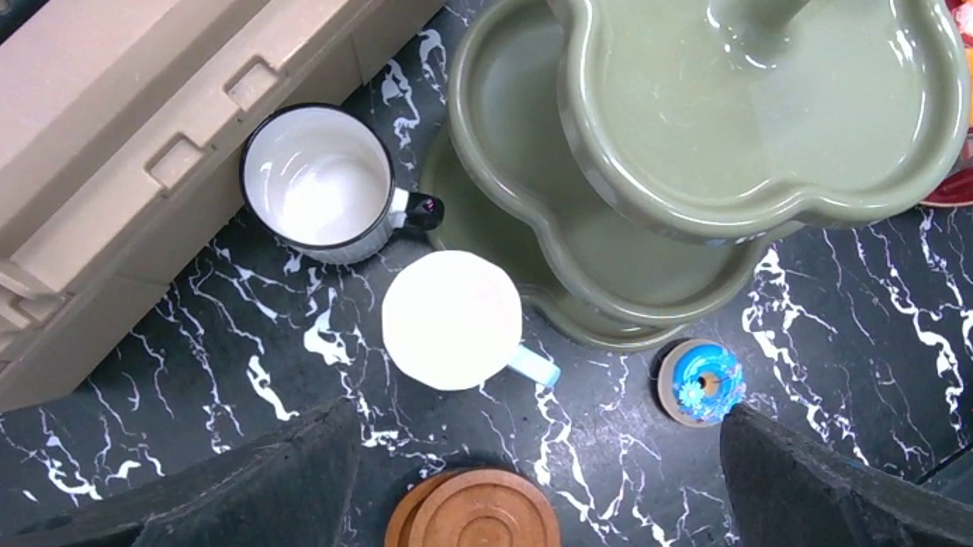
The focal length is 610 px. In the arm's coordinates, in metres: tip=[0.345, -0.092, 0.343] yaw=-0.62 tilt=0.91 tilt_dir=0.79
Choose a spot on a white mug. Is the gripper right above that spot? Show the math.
White mug: at (324, 196)
Spot straight below the gripper: (464, 371)
Error right in the picture ≈ -0.084 m
Error up in the picture ≈ 0.105 m
Picture right, in the arm's axes = (cos(yaw), sin(yaw)) = (cos(-0.62), sin(-0.62)) = (0.814, -0.581)
Picture up, in the arm's axes = (-sin(yaw), cos(yaw)) = (0.581, 0.814)
Move = error right · picture right + error up · picture up = -0.084 · (0.814, -0.581) + 0.105 · (0.581, 0.814) = (-0.007, 0.134) m
Target = tip + move = (0.345, -0.092) + (-0.007, 0.134) = (0.338, 0.042) m
Distance to move = √((-0.007)² + 0.134²) = 0.134 m
Lined up (within 0.02 m)? 0.134 ≥ 0.02, so no
